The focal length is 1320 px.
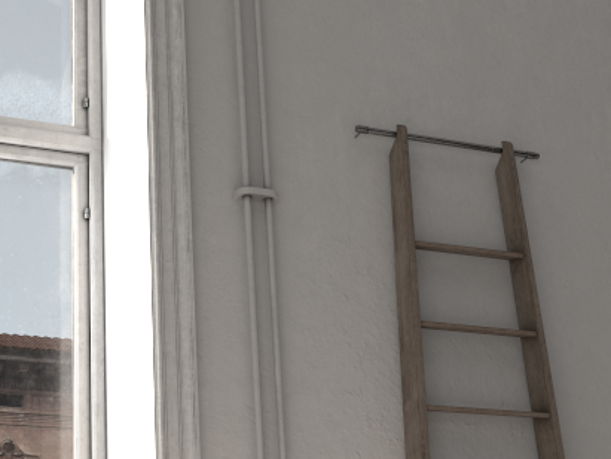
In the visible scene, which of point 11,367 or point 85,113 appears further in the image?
point 85,113

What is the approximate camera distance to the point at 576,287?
14.0 ft

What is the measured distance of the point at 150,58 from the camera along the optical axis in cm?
391

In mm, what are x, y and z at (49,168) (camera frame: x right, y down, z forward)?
(-818, -194, 4218)

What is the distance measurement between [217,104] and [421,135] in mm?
656

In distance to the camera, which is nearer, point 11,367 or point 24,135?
point 11,367

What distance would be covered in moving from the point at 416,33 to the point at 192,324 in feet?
4.53

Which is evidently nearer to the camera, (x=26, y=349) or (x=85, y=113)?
(x=26, y=349)

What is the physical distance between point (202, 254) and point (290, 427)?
548 mm

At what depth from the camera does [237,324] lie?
3.69 m

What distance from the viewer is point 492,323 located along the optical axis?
4062mm

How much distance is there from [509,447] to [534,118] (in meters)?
1.17

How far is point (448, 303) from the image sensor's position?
13.2 feet

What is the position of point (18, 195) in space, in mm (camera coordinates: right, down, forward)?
(-902, -107, 4135)

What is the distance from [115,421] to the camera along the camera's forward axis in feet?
12.5

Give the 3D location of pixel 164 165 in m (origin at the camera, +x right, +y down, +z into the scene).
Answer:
(-0.41, -0.18, 3.79)

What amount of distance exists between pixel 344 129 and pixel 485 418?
3.23 ft

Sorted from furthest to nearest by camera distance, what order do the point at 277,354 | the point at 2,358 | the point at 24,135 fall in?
1. the point at 24,135
2. the point at 2,358
3. the point at 277,354

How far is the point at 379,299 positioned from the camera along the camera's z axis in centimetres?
393

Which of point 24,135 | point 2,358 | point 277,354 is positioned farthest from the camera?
point 24,135

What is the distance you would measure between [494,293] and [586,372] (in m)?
0.39

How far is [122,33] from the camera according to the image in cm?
419

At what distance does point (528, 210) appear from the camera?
4.30 meters
